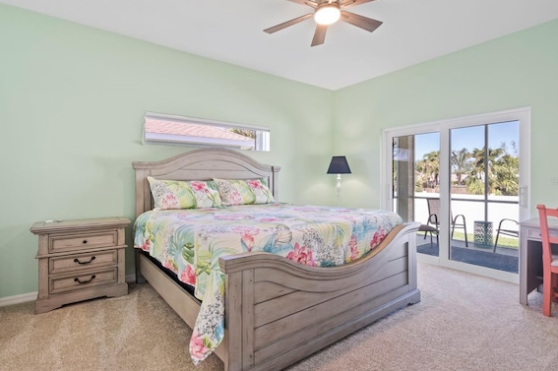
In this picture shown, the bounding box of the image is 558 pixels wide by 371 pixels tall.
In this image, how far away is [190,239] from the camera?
1836mm

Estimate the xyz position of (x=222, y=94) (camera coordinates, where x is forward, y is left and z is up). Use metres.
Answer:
(3.85, 0.75, 1.21)

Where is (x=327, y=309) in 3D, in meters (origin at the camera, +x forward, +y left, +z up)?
(1.95, -0.32, -0.82)

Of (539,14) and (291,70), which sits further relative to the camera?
(291,70)

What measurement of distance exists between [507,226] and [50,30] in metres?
5.16

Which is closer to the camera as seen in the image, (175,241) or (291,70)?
(175,241)

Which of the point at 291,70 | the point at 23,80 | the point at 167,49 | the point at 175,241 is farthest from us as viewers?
the point at 291,70

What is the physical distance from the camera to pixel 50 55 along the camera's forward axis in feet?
8.95

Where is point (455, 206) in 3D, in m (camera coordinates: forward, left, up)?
(3.74, -2.21, -0.26)

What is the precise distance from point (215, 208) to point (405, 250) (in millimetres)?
1922

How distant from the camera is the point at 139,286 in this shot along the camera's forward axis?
300 cm

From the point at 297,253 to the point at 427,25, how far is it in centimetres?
271

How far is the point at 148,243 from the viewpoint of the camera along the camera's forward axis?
104 inches

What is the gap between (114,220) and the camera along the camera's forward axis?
8.95 ft

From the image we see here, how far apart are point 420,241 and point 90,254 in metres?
3.96

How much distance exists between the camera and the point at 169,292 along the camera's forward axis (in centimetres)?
217

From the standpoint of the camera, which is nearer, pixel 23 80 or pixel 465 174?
pixel 23 80

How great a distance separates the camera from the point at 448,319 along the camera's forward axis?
2351mm

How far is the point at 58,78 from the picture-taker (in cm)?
277

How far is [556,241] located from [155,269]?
324cm

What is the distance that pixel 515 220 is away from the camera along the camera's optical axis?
3.25m

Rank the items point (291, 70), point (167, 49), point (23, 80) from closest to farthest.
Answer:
point (23, 80) < point (167, 49) < point (291, 70)

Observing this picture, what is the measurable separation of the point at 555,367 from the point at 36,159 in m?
4.20
